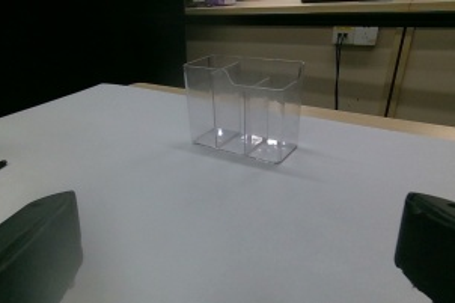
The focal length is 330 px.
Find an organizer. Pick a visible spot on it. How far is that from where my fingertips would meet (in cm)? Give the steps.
Where the fingertips would meet: at (233, 199), depth ≈ 11.2 cm
Organizer: at (241, 89), depth ≈ 34.7 cm
Forward = object depth - fingertip depth = 34.7 - 11.2 = 23.5 cm
Right of the fingertips ≈ 2.8 cm
Down from the fingertips ≈ -10.2 cm
Total distance = √(forward² + right² + down²) = √(23.5² + 2.8² + (-10.2)²) = 25.8 cm
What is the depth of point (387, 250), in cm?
24.5
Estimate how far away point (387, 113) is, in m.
1.43
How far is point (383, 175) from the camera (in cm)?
33.5
